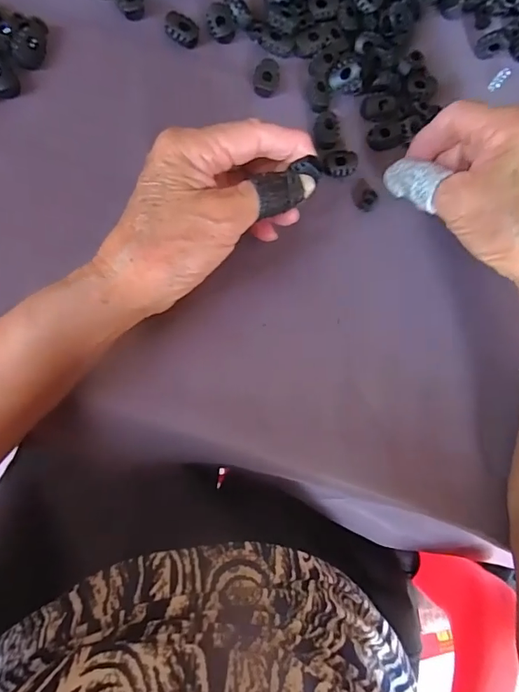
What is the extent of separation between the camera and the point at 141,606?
0.257 m

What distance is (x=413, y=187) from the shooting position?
0.279 metres

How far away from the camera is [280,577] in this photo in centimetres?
28.1

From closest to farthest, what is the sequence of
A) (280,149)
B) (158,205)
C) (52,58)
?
(158,205)
(280,149)
(52,58)

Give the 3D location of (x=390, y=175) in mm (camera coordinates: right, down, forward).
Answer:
(85, -110, 296)

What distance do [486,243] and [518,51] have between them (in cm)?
19.3

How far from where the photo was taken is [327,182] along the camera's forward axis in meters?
0.305

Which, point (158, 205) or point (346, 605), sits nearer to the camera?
point (158, 205)

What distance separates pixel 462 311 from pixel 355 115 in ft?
0.497

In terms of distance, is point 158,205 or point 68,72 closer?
point 158,205

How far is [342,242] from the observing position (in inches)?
12.02

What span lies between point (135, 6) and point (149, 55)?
2.9cm

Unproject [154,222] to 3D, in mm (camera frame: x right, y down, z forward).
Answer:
(-49, -58, 213)

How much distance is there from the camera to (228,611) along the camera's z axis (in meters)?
0.258

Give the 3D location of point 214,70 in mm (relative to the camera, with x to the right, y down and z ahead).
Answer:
(-30, -182, 302)

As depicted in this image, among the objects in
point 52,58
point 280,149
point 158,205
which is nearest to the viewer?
point 158,205

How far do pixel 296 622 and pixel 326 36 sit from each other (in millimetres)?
372

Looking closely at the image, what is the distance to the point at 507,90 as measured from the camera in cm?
33.2

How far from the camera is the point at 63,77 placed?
0.286 meters

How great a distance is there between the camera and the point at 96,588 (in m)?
0.272

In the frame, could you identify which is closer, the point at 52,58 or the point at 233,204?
the point at 233,204

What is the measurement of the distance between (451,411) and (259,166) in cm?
19.9
